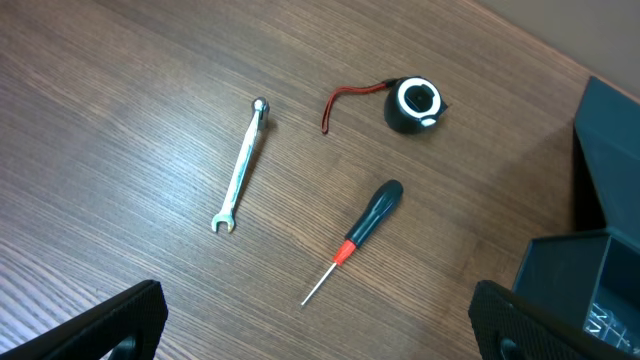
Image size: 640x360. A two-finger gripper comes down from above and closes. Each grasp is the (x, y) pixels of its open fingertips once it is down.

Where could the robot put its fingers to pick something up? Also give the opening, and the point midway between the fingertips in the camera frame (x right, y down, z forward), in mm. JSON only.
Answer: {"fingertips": [[379, 83], [444, 131]], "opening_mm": 86, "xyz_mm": [98, -79, 348]}

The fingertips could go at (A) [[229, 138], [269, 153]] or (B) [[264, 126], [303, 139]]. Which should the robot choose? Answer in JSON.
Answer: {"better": "A", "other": "finger_hits_object"}

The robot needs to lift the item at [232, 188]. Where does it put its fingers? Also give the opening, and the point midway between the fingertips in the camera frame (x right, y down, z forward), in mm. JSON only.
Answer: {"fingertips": [[226, 161], [258, 170]], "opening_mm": 31, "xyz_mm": [-74, -14, 309]}

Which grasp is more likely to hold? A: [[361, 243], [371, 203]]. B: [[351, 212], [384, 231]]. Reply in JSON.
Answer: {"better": "B", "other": "too_narrow"}

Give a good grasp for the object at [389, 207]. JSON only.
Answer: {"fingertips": [[349, 210], [383, 235]]}

